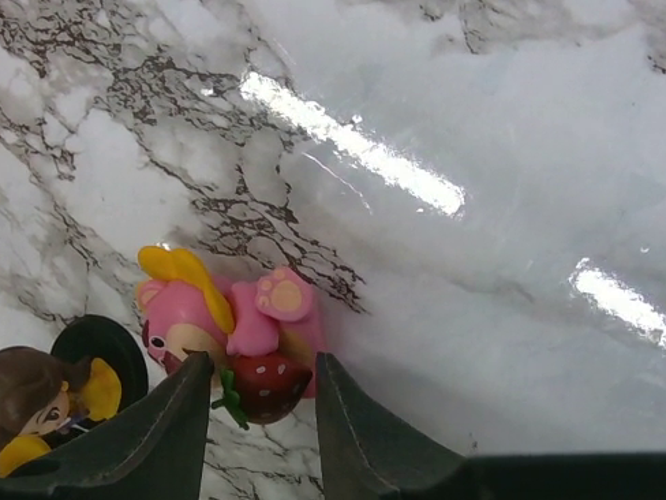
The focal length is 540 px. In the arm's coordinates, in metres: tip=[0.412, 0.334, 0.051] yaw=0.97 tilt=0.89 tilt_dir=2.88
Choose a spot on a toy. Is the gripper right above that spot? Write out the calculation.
Toy: pixel (266, 318)
Going straight down, the gripper lands at: (261, 366)
Offset right in the image ≈ 0.003 m
Offset up in the image ≈ 0.014 m
Image right, in the arm's axes = (cos(yaw), sin(yaw)) = (cos(0.97), sin(0.97)) = (0.565, 0.825)
Image up, in the arm's axes = (-sin(yaw), cos(yaw)) = (-0.825, 0.565)
Move = offset right · image right + offset up · image up = 0.003 · (0.565, 0.825) + 0.014 · (-0.825, 0.565) = (-0.010, 0.010) m
New position = tip + move = (0.412, 0.334) + (-0.010, 0.010) = (0.402, 0.344) m
Distance to move = √((-0.010)² + 0.010²) = 0.014 m
Lined up (within 0.02 m)? 0.014 < 0.02, so yes
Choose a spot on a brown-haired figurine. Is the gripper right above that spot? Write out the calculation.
Brown-haired figurine: pixel (23, 395)
Going straight down, the gripper lands at: (261, 366)
Offset right in the image ≈ -0.070 m
Offset up in the image ≈ -0.009 m
Image right, in the arm's axes = (cos(yaw), sin(yaw)) = (cos(0.97), sin(0.97)) = (0.565, 0.825)
Image up, in the arm's axes = (-sin(yaw), cos(yaw)) = (-0.825, 0.565)
Move = offset right · image right + offset up · image up = -0.070 · (0.565, 0.825) + (-0.009) · (-0.825, 0.565) = (-0.032, -0.063) m
New position = tip + move = (0.412, 0.334) + (-0.032, -0.063) = (0.380, 0.271) m
Distance to move = √((-0.032)² + (-0.063)²) = 0.071 m
Lined up (within 0.02 m)? 0.071 ≥ 0.02, so no
